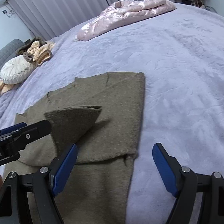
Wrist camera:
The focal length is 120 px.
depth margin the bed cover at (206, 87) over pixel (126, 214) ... 49 mm
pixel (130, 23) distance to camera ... 470 mm
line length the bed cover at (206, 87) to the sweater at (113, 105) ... 165 mm
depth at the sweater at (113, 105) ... 203 mm
